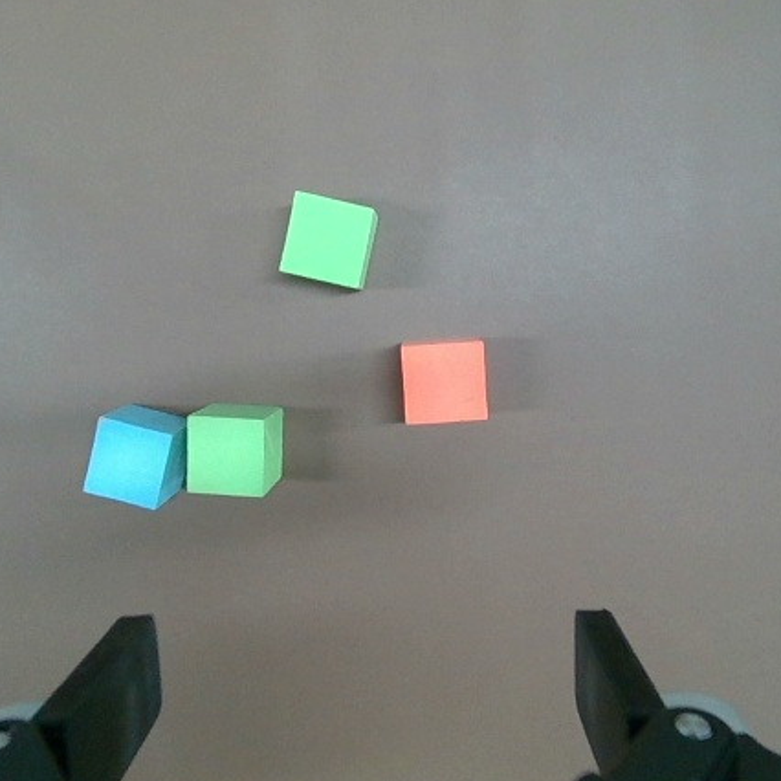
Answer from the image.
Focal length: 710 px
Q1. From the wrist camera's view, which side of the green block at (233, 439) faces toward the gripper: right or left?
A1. right

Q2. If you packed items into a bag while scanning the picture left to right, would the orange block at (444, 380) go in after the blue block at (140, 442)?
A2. yes

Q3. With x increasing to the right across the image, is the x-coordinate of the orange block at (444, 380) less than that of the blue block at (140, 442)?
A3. no

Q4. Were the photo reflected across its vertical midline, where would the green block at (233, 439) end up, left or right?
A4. right

